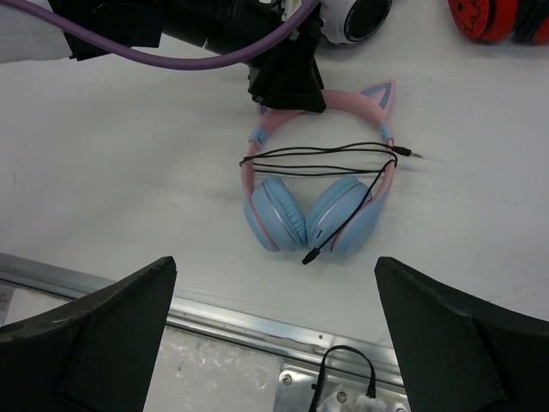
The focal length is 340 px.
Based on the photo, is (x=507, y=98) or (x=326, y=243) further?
(x=507, y=98)

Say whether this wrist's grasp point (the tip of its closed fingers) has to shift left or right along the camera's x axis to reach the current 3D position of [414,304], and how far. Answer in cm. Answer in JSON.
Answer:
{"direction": "right", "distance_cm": 4.5}

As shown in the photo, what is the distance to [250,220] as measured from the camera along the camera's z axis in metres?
0.356

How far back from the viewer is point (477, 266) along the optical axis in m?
0.359

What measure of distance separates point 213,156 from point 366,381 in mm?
329

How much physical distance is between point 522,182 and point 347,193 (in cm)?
20.2

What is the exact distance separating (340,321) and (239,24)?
1.054 feet

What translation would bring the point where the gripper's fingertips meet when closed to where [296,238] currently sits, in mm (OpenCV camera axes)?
(20, 7, 192)

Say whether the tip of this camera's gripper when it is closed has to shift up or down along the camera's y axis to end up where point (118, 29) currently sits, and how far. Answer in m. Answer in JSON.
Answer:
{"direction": "up", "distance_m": 0.160}

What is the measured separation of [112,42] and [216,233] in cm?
24.8

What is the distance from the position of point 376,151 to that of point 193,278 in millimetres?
278

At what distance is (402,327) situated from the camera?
0.118 meters

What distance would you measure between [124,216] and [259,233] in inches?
9.15

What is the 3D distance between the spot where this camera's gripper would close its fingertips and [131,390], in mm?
71

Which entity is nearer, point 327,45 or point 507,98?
point 507,98

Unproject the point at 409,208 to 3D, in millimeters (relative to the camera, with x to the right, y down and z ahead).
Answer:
(150, 0, 387)

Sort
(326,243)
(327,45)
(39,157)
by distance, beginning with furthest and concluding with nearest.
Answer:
(39,157) > (327,45) > (326,243)

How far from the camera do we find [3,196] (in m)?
0.534

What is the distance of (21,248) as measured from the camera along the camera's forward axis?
506mm

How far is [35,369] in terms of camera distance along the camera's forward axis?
6.3 centimetres

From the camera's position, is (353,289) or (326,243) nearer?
(326,243)

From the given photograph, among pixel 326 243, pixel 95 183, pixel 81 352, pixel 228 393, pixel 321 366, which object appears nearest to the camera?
pixel 81 352

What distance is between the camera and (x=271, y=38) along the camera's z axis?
0.278m

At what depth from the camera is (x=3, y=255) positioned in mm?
512

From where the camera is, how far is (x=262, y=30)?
1.027ft

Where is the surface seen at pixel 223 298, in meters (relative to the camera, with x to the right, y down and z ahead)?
(-0.069, 0.111, 0.418)

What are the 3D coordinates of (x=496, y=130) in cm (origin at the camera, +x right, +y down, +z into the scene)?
(24.8, -8.9, 38.0)
